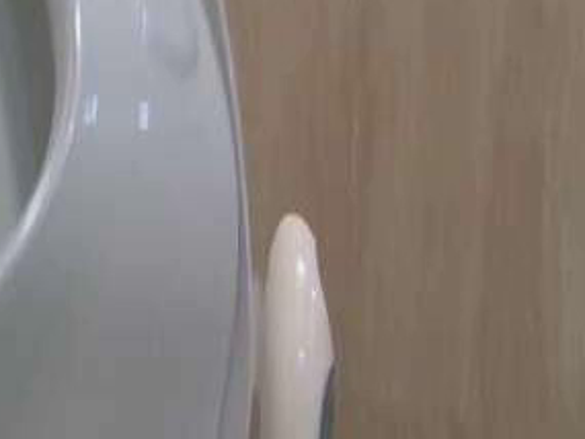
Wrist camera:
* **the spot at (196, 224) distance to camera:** 28.8 cm
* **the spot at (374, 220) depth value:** 61.7 cm
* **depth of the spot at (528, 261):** 53.0 cm
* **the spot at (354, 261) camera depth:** 62.3 cm
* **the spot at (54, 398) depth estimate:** 23.7 cm
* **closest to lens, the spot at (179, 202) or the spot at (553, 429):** the spot at (179, 202)
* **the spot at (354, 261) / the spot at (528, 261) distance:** 15.8 cm
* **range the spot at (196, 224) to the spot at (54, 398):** 8.3 cm
